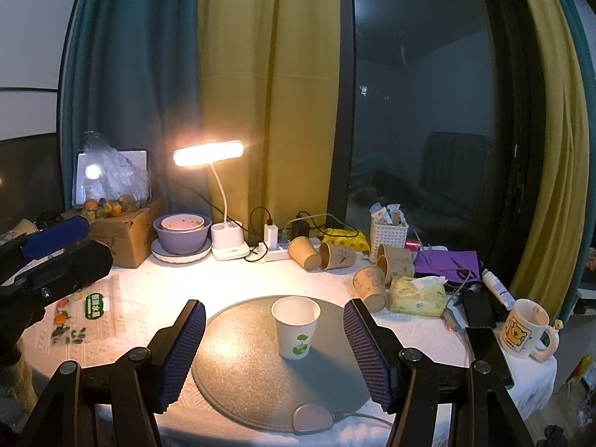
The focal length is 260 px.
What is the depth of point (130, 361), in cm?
6.9
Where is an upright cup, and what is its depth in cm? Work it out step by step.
Pixel: (294, 333)
Endpoints: (276, 331), (317, 323)
Span in the image = √((317 − 276)² + (331 − 323)²) = 42 px
True span ≈ 5.9 cm
Distance from the camera = focal length × true span / span in the image = 260 × 5.9 / 42 = 36.5 cm
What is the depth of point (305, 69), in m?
0.558
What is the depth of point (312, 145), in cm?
66.0
